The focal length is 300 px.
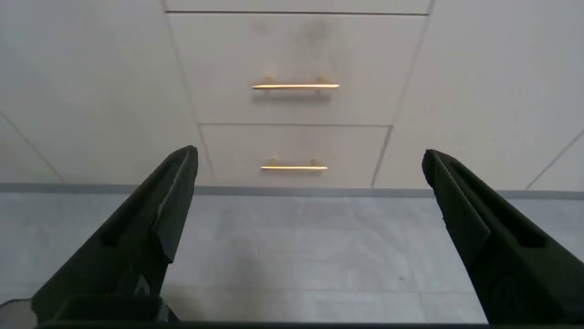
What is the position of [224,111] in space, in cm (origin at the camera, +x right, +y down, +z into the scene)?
(-13.5, -10.4, 61.2)

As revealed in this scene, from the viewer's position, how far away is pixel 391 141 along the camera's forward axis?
682 mm

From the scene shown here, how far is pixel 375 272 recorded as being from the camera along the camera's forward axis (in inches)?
29.29

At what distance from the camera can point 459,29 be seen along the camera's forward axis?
48.5 centimetres

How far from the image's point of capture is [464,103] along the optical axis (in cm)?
60.3

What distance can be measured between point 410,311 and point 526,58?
0.575 m

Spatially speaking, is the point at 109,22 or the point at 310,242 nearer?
the point at 109,22

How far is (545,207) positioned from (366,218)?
55.0 cm

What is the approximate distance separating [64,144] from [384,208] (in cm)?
82.7

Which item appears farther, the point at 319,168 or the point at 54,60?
the point at 319,168

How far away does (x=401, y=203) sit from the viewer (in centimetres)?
86.7

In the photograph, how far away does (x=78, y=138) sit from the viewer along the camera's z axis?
0.670m

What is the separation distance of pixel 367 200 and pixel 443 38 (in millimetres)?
491

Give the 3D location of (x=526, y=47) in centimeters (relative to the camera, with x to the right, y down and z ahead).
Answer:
(40.3, -19.6, 51.0)

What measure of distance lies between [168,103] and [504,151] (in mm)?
770

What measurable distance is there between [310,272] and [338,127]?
1.196ft

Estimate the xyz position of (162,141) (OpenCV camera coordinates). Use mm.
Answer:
(-290, -49, 677)

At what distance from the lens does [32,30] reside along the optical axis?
48.2 centimetres

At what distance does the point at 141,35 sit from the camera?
0.488 meters

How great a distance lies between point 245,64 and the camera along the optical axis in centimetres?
52.8
